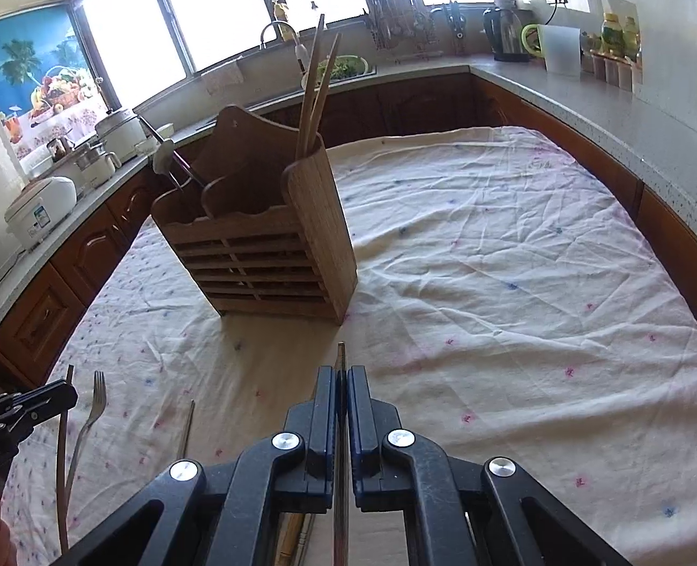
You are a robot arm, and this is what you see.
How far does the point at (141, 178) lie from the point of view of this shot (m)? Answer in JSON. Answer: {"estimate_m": 1.230}
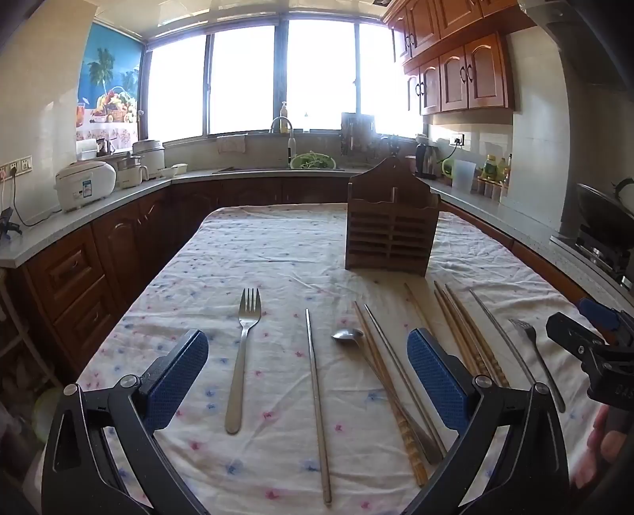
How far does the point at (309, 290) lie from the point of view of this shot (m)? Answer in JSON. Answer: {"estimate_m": 0.341}
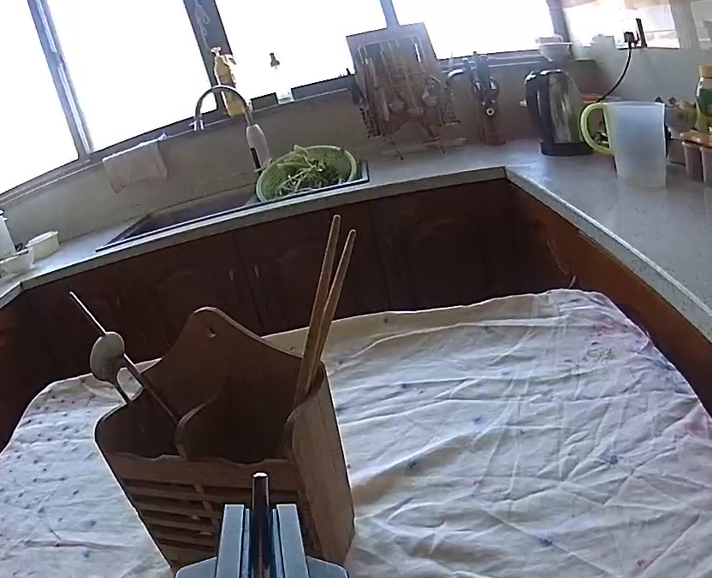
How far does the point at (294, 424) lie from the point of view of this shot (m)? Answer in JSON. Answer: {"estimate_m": 0.277}
